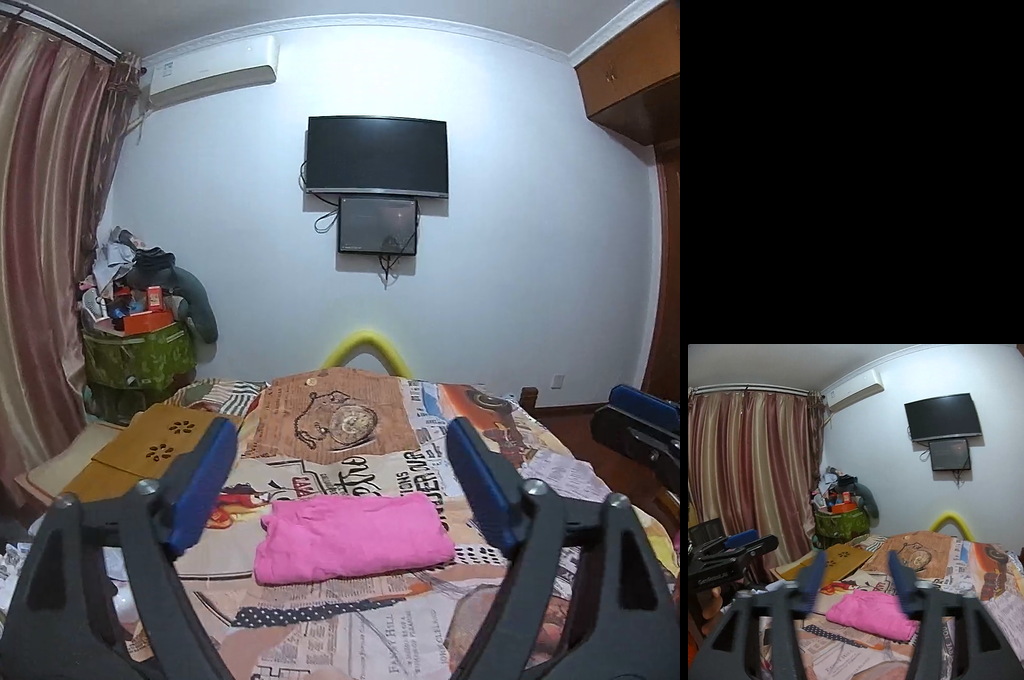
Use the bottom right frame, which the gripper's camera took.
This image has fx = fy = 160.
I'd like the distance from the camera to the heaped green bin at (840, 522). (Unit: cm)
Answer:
~174 cm
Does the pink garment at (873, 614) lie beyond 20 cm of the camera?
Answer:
yep
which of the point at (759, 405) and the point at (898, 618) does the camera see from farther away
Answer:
the point at (759, 405)
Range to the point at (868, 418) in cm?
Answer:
~172 cm
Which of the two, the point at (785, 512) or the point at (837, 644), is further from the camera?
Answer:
the point at (785, 512)
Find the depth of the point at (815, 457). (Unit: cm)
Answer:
~213 cm
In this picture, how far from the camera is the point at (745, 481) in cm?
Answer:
~141 cm
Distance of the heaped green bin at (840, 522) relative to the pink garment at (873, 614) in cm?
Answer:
~140 cm
